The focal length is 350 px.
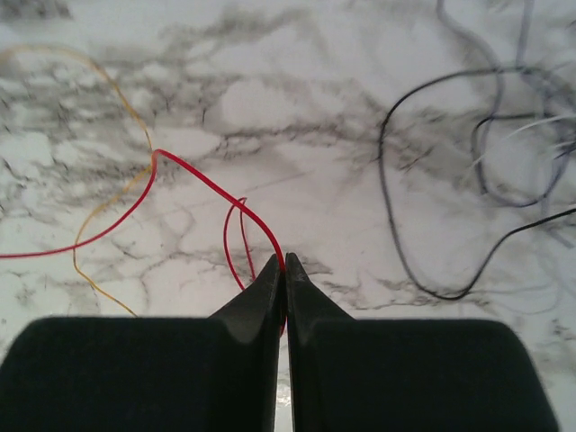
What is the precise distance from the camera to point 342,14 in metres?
0.308

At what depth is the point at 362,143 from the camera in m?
0.305

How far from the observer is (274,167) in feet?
0.985

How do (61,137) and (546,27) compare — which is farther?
(546,27)

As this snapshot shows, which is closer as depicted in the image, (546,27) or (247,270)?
(247,270)

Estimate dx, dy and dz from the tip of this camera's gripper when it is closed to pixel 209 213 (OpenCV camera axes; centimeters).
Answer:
(-6.2, -2.1, 14.7)

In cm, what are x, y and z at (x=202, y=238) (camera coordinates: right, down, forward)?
(-7.3, 1.7, 29.5)

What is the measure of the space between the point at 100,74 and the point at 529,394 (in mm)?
348

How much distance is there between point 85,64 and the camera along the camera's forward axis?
294 mm

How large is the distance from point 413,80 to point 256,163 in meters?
0.156

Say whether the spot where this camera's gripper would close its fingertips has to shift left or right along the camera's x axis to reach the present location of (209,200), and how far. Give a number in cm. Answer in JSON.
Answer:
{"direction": "left", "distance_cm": 6.2}

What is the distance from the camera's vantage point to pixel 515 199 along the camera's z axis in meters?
0.311

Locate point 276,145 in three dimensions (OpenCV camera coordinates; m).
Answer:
(-0.011, -0.062, 0.301)

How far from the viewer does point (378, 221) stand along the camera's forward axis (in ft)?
0.996

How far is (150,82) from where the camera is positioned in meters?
0.297

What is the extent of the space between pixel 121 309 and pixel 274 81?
0.231 meters

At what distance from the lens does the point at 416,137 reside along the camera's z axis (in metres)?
0.308

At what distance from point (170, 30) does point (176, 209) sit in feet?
0.504

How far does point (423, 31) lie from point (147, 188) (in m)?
0.277

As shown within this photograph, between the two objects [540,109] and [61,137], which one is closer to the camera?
[61,137]

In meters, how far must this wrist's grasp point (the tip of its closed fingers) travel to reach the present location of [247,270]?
0.152

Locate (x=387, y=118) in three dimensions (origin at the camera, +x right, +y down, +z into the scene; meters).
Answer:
(0.085, -0.087, 0.307)

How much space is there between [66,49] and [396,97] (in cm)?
28.4

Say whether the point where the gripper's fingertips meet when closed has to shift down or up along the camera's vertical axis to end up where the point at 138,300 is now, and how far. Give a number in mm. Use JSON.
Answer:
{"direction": "down", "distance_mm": 50}

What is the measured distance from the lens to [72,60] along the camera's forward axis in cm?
29.4
